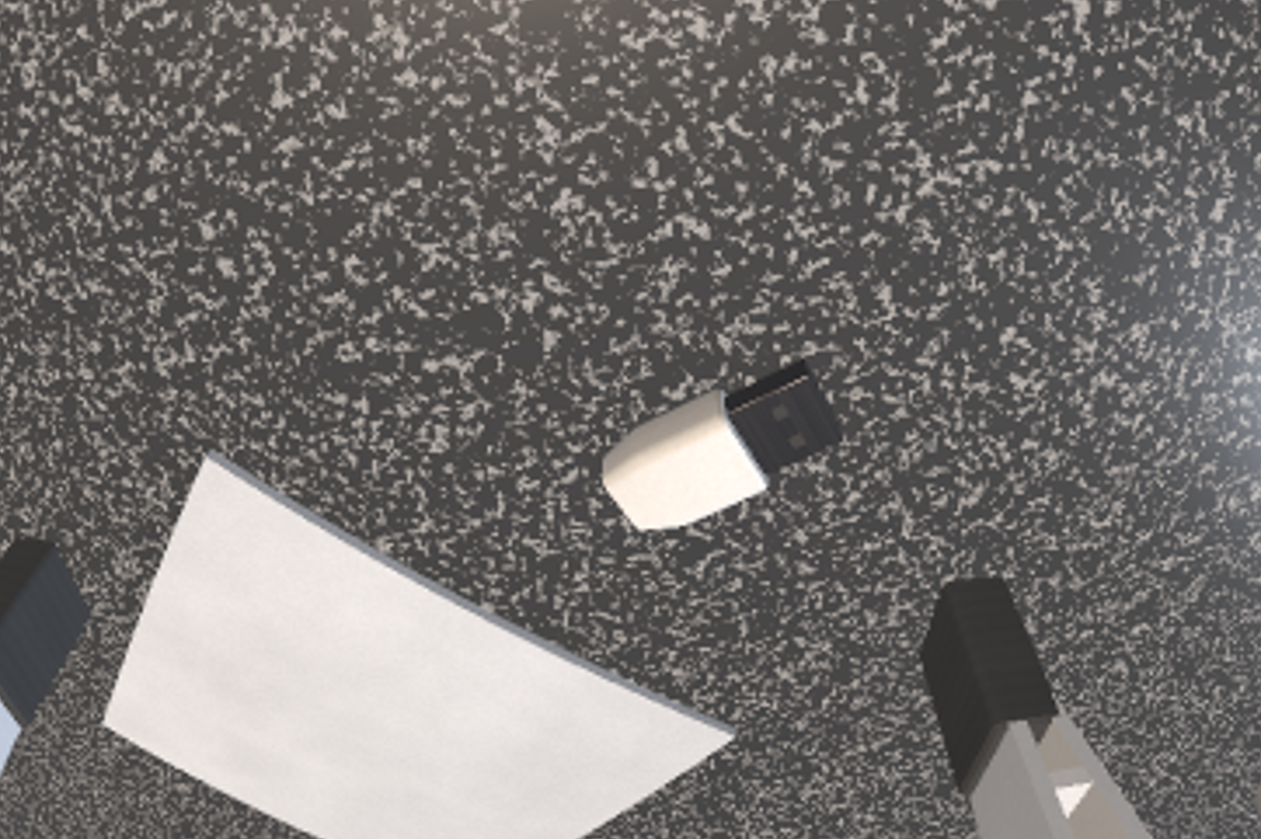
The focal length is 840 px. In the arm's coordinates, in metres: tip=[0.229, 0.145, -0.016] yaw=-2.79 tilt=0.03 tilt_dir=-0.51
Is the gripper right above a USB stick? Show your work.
USB stick: at (719, 447)
Where the gripper would land: (511, 426)
Error right in the image ~ 0.029 m
Error up in the image ~ 0.004 m
Image right, in the arm's axes = (cos(yaw), sin(yaw)) = (cos(-2.79), sin(-2.79)) = (-0.939, -0.344)
Image up, in the arm's axes = (-sin(yaw), cos(yaw)) = (0.344, -0.939)
Move = error right * image right + error up * image up = 0.029 * (-0.939, -0.344) + 0.004 * (0.344, -0.939) = (-0.026, -0.014) m
Target = tip + move = (0.229, 0.145) + (-0.026, -0.014) = (0.203, 0.131) m
Length of the move = sqrt((-0.026)**2 + (-0.014)**2) = 0.030 m
Lined up (within 0.02 m)? 0.030 >= 0.02, so no
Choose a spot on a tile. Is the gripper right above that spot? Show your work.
Tile: at (381, 698)
Where the gripper would land: (511, 426)
Error right in the image ~ -0.031 m
Error up in the image ~ -0.063 m
Image right, in the arm's axes = (cos(yaw), sin(yaw)) = (cos(-2.79), sin(-2.79)) = (-0.939, -0.344)
Image up, in the arm's axes = (-sin(yaw), cos(yaw)) = (0.344, -0.939)
Move = error right * image right + error up * image up = -0.031 * (-0.939, -0.344) + (-0.063) * (0.344, -0.939) = (0.007, 0.070) m
Target = tip + move = (0.229, 0.145) + (0.007, 0.070) = (0.236, 0.215) m
Length of the move = sqrt(0.007**2 + 0.070**2) = 0.070 m
Lined up (within 0.02 m)? 0.070 >= 0.02, so no
